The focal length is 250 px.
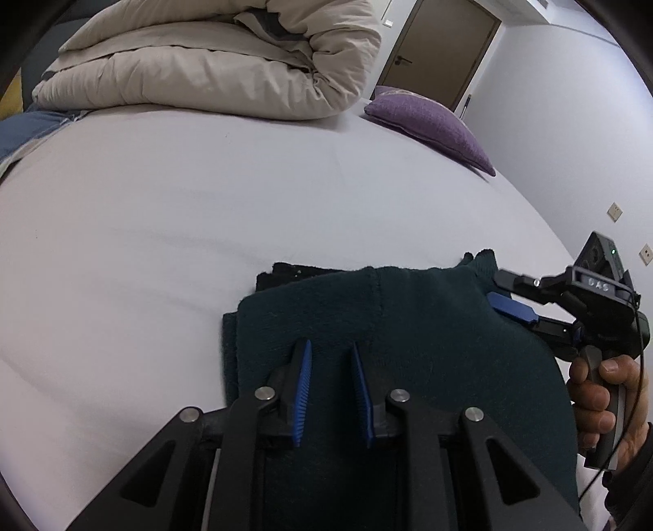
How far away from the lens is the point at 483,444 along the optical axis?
0.050 metres

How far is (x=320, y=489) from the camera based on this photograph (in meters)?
0.085

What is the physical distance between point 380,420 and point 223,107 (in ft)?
1.456

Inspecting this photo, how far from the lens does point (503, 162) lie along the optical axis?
60.43 inches

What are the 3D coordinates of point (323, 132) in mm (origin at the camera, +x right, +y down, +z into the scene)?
(-7, -243, 356)

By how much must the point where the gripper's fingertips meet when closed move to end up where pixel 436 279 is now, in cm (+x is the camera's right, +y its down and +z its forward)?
(7.6, -3.7, 3.2)

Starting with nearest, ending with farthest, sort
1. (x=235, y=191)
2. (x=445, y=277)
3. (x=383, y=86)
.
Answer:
(x=445, y=277)
(x=235, y=191)
(x=383, y=86)

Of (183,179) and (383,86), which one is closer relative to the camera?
(183,179)

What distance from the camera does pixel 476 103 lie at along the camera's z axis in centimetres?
173.5

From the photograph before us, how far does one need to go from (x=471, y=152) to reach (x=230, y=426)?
77.5cm

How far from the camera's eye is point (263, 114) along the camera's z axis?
32.7cm

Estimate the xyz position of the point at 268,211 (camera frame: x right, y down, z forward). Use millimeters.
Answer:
(-46, -56, 190)

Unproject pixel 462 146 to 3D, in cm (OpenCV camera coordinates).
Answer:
(37.7, -37.8, 55.0)

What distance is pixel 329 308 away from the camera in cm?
12.7

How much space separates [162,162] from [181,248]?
135 millimetres

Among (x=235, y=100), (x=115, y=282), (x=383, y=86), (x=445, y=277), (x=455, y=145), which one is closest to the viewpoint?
(x=115, y=282)

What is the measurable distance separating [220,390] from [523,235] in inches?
23.04

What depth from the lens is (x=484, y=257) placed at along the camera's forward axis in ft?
0.665

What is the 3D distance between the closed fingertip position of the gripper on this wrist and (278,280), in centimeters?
4.5

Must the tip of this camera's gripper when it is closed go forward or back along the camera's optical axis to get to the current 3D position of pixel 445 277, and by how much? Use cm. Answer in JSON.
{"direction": "forward", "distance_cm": 3.8}

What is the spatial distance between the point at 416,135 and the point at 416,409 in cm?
71.4

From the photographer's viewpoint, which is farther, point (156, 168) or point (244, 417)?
point (156, 168)

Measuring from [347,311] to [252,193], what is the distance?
137 mm

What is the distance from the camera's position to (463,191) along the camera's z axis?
0.415 metres

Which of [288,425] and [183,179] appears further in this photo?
[183,179]

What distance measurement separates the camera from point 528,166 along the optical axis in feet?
4.262

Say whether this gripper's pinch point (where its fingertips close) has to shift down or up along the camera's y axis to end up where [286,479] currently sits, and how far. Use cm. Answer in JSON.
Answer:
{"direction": "down", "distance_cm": 5.3}
